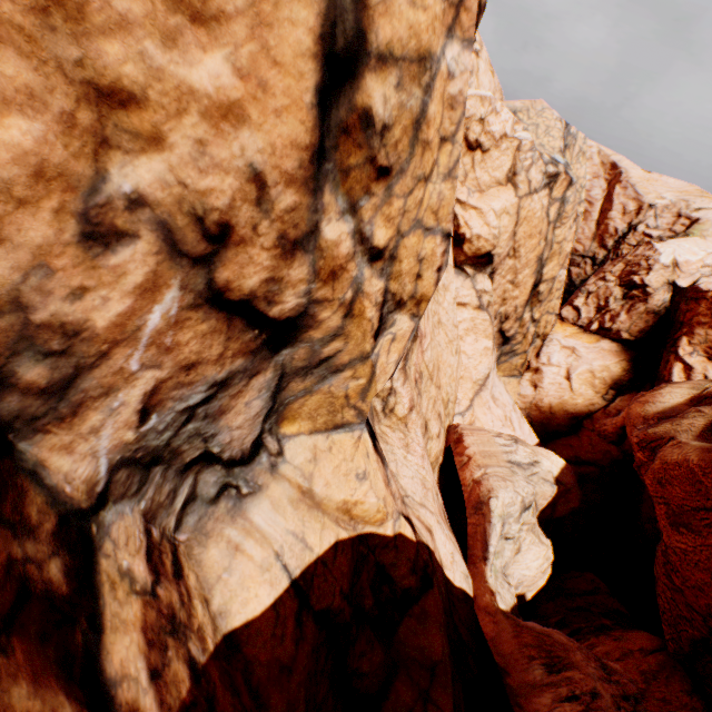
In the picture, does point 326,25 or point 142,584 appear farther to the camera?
point 142,584

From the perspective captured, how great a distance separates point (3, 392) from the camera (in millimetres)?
3916

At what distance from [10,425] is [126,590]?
291cm

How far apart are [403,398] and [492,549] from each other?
20.2 ft

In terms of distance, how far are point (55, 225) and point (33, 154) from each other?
2.07 ft

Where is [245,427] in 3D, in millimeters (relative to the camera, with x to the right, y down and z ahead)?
(-2500, 1620, 8039)

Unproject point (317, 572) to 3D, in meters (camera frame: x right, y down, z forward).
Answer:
(-0.90, 5.05, 8.30)

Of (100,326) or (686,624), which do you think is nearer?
(100,326)

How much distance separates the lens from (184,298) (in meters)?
5.07

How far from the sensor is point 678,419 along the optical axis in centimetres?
1655

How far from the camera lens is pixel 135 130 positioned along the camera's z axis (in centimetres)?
368

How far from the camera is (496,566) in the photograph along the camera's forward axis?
44.6 feet

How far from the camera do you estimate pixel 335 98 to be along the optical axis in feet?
16.6

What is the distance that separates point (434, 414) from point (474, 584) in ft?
22.4

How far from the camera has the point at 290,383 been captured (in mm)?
8367

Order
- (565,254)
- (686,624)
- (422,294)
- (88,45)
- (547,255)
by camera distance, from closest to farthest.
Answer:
(88,45) → (422,294) → (686,624) → (547,255) → (565,254)

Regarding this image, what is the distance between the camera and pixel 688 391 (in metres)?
19.4

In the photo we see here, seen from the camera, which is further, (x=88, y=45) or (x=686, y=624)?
(x=686, y=624)

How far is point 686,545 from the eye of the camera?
41.8 feet

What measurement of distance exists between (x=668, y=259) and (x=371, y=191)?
120 feet

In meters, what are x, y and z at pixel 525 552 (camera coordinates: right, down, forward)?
(7.20, 8.34, 15.12)

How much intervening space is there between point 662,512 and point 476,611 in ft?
29.1

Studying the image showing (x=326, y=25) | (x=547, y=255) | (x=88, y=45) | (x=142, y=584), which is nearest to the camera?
(x=88, y=45)
